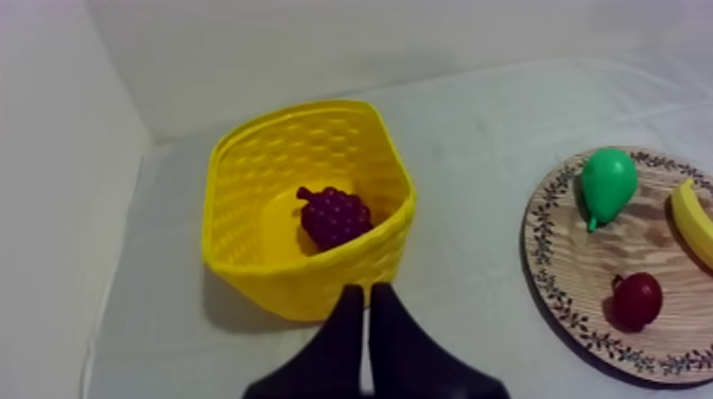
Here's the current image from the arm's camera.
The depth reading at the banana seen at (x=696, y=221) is 33.3cm.
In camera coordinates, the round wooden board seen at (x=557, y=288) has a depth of 35.8cm.
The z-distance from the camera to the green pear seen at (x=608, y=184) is 38.3cm.
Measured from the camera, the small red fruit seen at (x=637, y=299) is 29.6cm away.
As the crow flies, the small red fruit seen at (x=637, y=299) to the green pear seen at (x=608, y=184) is 13.9cm.
